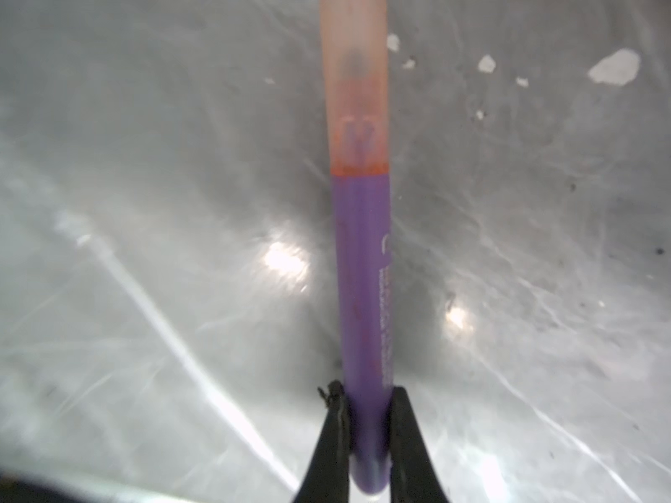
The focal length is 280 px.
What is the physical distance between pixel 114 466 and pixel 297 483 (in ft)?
0.253

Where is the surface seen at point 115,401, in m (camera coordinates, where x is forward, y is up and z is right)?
(0.123, -0.055, -0.085)

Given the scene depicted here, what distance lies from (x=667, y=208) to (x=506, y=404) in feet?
0.270

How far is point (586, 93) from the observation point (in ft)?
0.238

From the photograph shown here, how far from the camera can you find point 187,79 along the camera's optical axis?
0.087 metres

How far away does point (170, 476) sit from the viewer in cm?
13.1

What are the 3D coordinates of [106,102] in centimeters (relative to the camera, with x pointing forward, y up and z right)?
(9.2, 4.2, -6.8)

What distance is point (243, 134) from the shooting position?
3.51 inches

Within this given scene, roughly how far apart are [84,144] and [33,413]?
10.5 centimetres

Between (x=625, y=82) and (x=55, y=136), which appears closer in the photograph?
(x=625, y=82)

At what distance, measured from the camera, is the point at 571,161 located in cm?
7.8

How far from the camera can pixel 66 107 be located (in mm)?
94

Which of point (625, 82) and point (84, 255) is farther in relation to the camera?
point (84, 255)

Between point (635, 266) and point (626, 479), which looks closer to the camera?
point (635, 266)

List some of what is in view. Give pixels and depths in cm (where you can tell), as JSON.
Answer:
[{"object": "desk", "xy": [120, 218], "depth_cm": 10.2}, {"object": "purple pen", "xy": [362, 283]}]

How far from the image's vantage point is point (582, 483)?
0.354 feet

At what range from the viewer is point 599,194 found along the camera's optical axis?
79 millimetres
